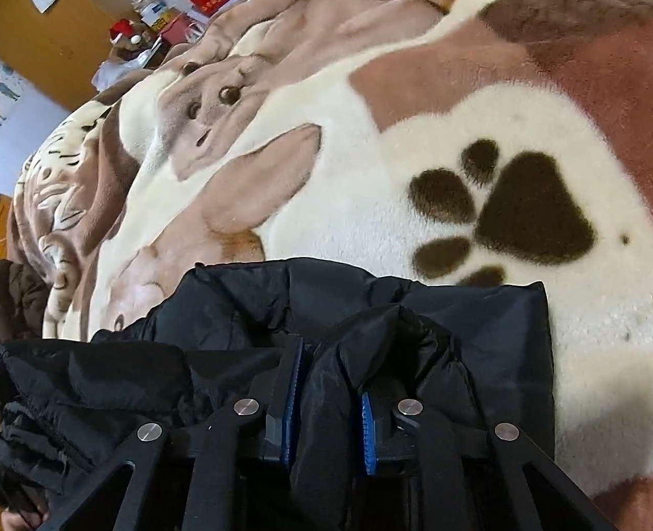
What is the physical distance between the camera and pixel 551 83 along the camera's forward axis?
15.1cm

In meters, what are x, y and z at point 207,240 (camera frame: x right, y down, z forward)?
(-0.123, -0.026, 0.311)

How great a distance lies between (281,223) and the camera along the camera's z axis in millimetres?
260

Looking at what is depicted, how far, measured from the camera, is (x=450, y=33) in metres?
0.22

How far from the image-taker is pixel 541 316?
0.390 ft

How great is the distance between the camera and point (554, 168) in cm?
14.8

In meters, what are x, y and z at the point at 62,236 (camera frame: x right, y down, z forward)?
(-0.605, -0.068, 0.540)

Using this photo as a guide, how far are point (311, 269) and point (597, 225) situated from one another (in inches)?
6.79

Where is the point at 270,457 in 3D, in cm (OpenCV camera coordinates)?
(-1.3, 4.6, 6.5)

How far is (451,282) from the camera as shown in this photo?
0.18 metres

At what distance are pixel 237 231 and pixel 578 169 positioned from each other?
27.8 centimetres

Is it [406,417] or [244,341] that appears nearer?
[406,417]

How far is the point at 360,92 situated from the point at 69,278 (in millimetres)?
696

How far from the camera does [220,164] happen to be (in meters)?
0.36

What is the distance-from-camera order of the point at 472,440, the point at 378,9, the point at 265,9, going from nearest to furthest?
the point at 472,440 → the point at 378,9 → the point at 265,9

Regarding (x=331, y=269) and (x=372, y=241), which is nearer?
(x=331, y=269)

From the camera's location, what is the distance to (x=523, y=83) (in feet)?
0.55

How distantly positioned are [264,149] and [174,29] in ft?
7.32

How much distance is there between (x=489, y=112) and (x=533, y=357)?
16.6 cm

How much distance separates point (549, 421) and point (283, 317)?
0.525ft

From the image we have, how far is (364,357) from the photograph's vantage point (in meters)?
0.10

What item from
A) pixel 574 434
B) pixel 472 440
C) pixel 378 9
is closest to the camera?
pixel 472 440

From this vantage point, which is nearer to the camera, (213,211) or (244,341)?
(244,341)
